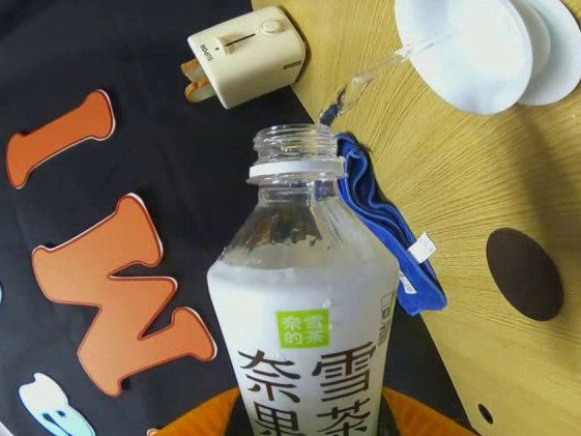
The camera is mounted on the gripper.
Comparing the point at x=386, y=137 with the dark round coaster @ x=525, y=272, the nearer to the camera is the dark round coaster @ x=525, y=272.
